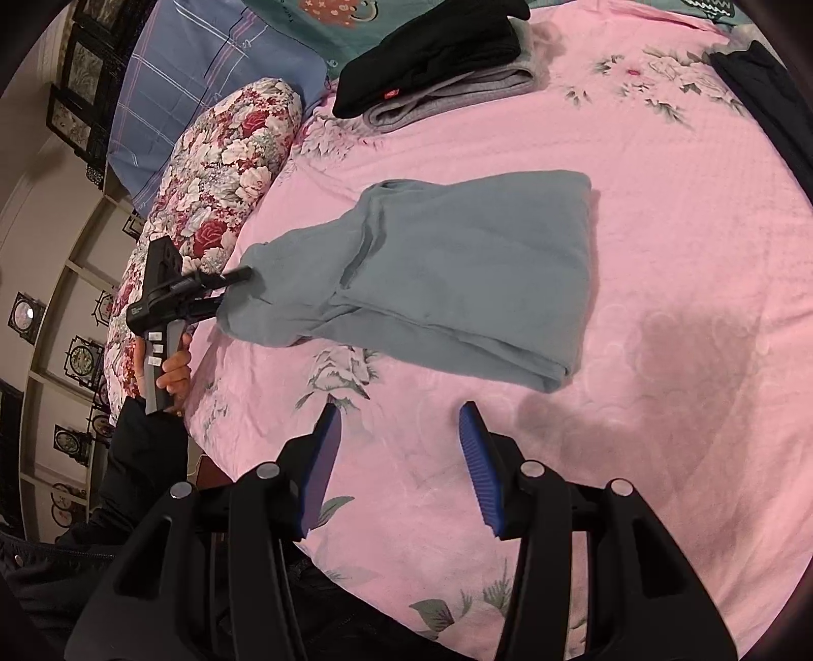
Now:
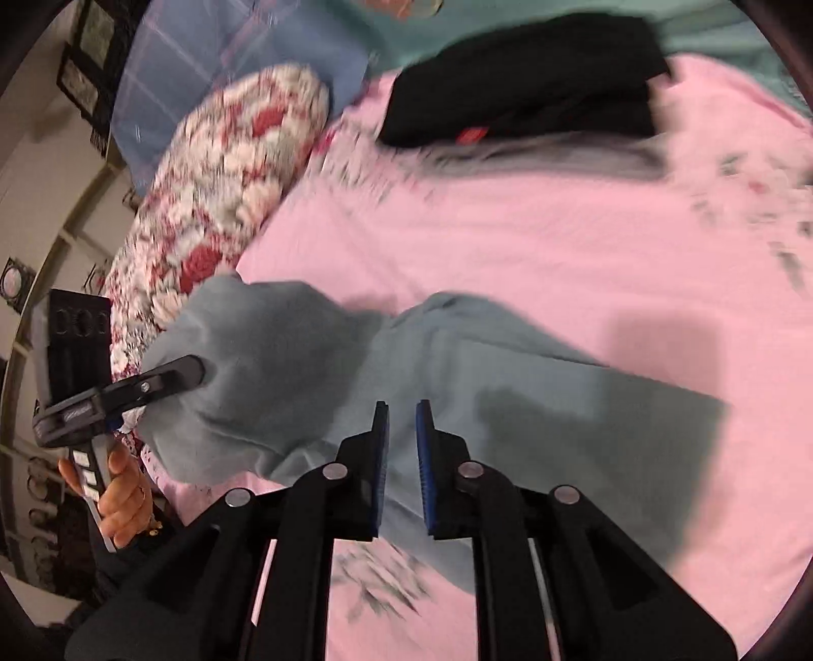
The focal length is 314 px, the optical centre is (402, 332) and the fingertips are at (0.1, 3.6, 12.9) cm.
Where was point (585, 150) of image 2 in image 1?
[477, 84]
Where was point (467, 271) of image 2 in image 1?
[398, 175]
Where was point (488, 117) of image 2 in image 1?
[397, 77]
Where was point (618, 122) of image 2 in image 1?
[491, 57]
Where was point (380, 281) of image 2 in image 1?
[345, 200]
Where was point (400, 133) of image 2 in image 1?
[344, 105]
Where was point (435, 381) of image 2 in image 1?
[373, 228]
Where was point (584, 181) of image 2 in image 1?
[482, 105]
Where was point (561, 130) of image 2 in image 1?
[453, 75]
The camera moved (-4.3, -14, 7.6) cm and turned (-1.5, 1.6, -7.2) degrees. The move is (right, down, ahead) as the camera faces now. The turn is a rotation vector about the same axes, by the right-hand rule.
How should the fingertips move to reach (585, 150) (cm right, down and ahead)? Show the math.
Match in image 1: (477, 84)
Lens distortion: too large to triangulate
Depth ≈ 20.6 cm
Right of the camera ≈ 16.1 cm
Down from the camera ≈ -16.0 cm
From the fingertips = (right, down, depth) − fingertips = (16.1, -16.0, 20.6) − (0.1, 3.6, 12.9) = (16.0, -19.6, 7.7) cm
If I closed now, would that point be between the fingertips? no
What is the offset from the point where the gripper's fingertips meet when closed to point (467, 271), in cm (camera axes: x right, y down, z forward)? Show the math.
Match in image 1: (398, 175)
Lens distortion: too large to triangulate
Depth ≈ 25.4 cm
Right of the camera ≈ 5.4 cm
Down from the camera ≈ -5.1 cm
From the fingertips = (right, down, depth) − fingertips = (5.4, -5.1, 25.4) − (0.1, 3.6, 12.9) = (5.3, -8.7, 12.5) cm
If I closed now, would that point be between the fingertips? no
